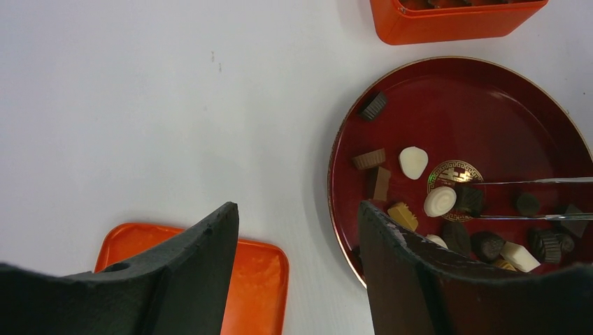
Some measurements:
> If a hook dragged the red plate located at column 466, row 111 horizontally until it lined up with the picture's centre, would it move left or right?
Left.
> Should a rope on the red plate located at column 466, row 111 be pulled leftwards to centre it in the frame?
Yes.
